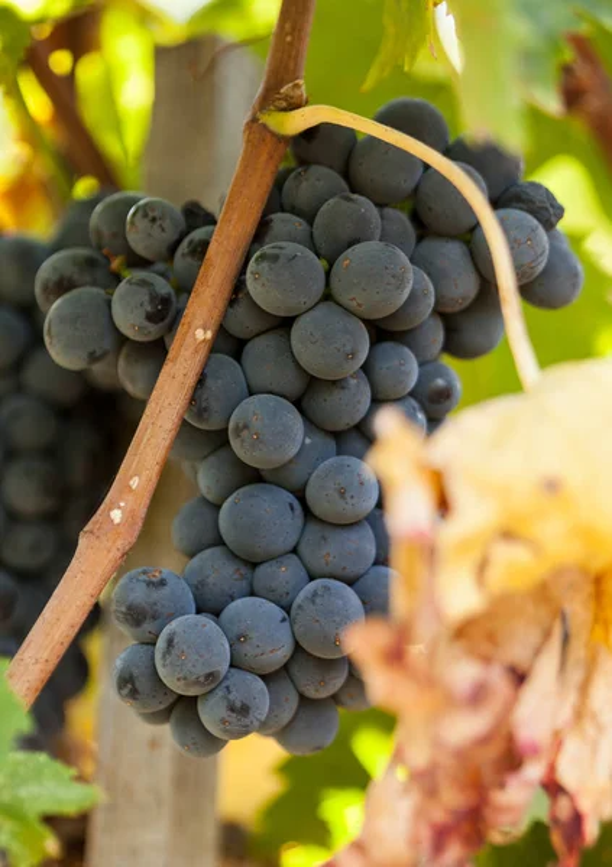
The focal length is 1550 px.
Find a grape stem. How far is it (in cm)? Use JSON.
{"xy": [462, 184], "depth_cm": 26.5}
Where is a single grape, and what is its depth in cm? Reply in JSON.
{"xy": [261, 522], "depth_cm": 30.2}
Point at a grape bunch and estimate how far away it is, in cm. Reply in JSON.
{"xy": [291, 405], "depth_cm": 30.7}
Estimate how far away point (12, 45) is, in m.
0.38
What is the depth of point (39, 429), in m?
0.38
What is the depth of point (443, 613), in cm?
22.8
